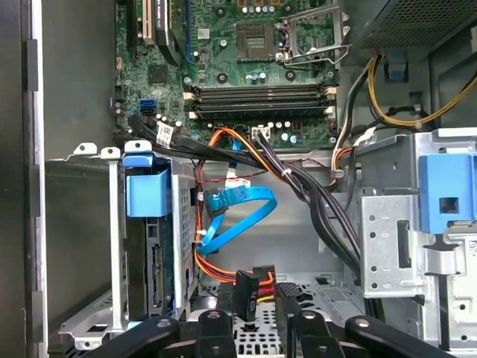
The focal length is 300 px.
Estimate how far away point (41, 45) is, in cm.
18.0
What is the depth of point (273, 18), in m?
0.32
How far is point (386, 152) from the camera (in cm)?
21.1
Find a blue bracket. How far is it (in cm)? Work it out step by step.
Location: (448, 184)
Edges: (447, 154), (447, 225)
Span in the image = 225 - 154 = 71 px
Physical span ≈ 4.1 cm
Distance from the camera = focal length · physical span / span in the image = 300 · 4.1 / 71 = 17.3 cm
